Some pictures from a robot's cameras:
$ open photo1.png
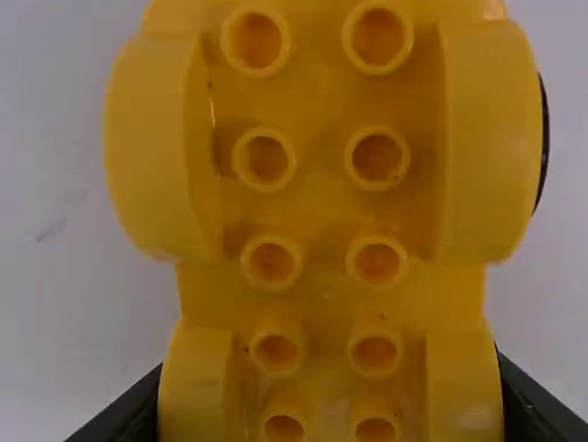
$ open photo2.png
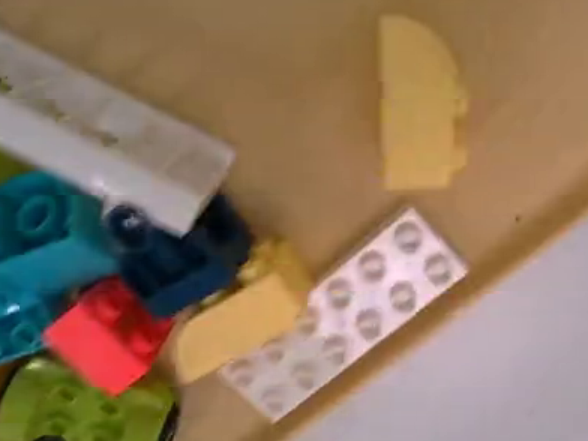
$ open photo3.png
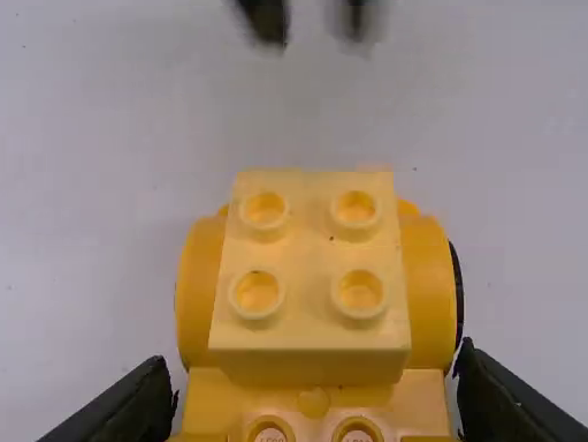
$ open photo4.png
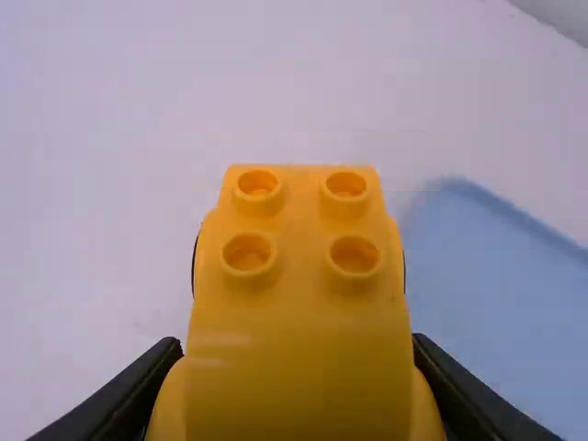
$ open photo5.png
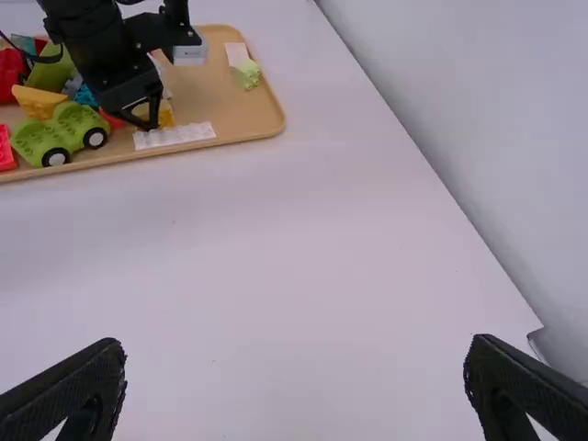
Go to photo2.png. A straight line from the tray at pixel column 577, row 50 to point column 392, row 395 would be 14.6 cm long.
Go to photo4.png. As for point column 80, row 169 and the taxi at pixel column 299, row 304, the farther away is point column 80, row 169.
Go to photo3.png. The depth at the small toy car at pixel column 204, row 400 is 8.5 cm.
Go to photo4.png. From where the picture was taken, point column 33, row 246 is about 17.1 cm away.
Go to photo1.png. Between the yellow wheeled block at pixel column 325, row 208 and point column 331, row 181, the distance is 0.4 cm.
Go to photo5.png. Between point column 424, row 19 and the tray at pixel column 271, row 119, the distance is 25.1 cm.
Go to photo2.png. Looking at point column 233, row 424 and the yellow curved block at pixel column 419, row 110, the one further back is point column 233, row 424.
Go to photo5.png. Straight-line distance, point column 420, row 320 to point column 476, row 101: 27.8 cm.
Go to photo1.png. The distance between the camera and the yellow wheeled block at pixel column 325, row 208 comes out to 7.1 cm.
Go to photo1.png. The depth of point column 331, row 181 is 7.0 cm.
